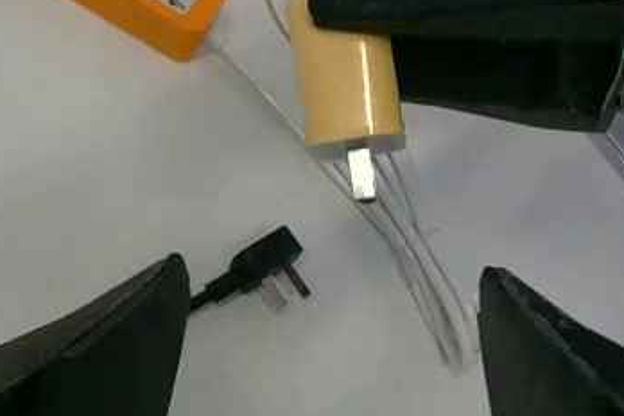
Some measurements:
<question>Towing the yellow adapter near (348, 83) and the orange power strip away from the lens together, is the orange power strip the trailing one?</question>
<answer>No</answer>
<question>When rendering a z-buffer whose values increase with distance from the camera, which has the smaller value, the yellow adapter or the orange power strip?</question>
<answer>The yellow adapter</answer>
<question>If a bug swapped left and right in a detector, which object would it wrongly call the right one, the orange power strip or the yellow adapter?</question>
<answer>The orange power strip</answer>
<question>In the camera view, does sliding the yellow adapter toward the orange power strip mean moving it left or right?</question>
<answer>Left</answer>
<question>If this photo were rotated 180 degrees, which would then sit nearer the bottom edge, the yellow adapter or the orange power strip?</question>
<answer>The orange power strip</answer>
